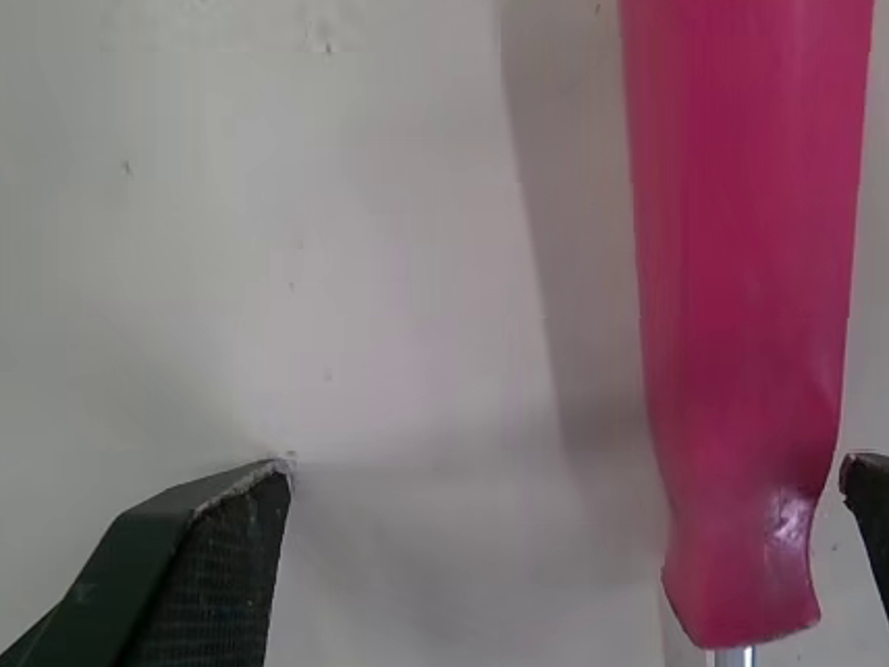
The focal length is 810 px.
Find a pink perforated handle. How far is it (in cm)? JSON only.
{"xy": [744, 13], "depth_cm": 6.9}
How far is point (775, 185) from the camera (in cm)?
7.6
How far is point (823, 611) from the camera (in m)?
0.117
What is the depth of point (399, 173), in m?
0.086
